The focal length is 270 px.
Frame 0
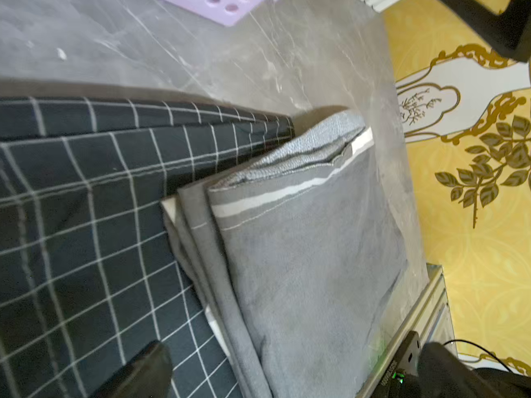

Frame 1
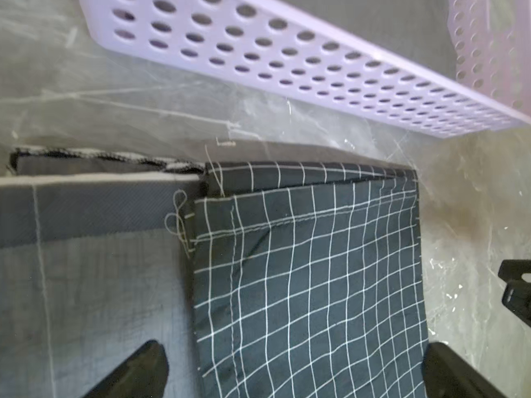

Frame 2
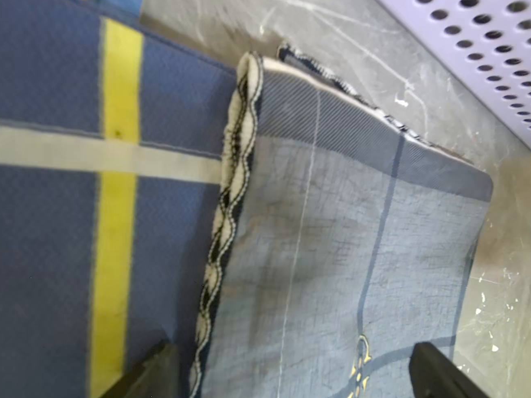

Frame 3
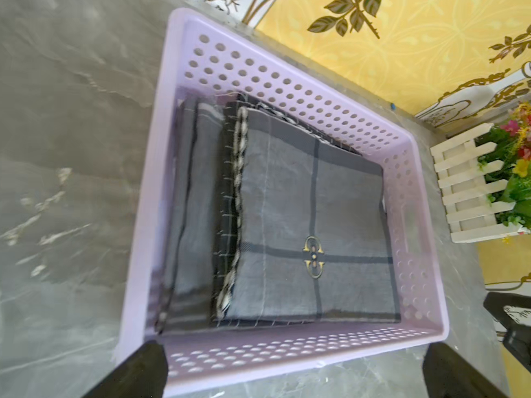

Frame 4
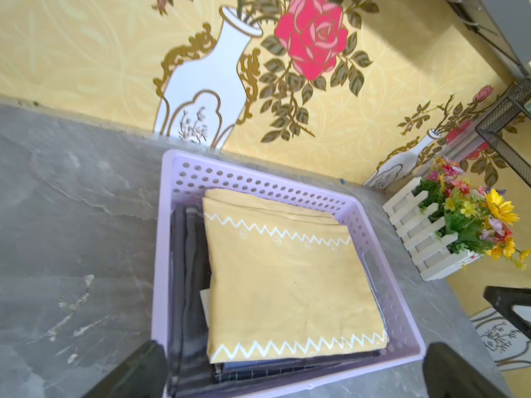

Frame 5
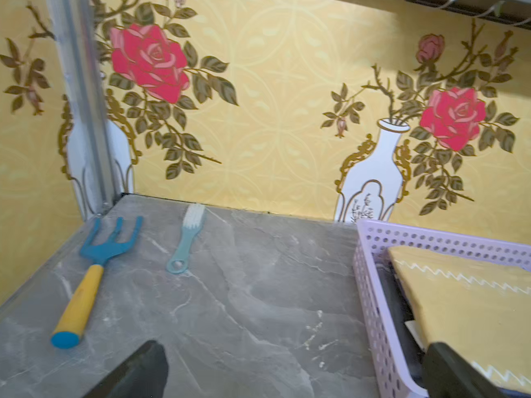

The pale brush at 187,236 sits 0.41 m from the gripper's fingertips.
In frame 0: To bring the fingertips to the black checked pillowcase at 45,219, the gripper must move 0.09 m left, 0.04 m up and 0.03 m forward.
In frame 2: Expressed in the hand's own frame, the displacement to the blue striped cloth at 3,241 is 0.07 m left, 0.05 m up and 0.00 m back.
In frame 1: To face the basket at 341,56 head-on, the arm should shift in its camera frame up.
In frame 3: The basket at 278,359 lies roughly 0.12 m from the fingertips.
